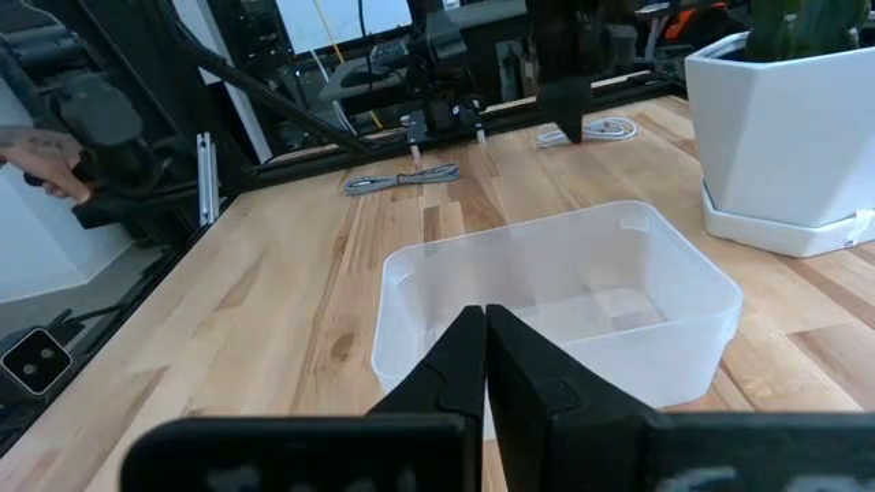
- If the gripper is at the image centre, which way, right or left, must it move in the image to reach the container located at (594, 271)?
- Right.
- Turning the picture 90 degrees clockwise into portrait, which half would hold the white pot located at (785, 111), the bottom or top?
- Bottom.
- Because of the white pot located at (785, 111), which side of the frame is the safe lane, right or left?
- Left.
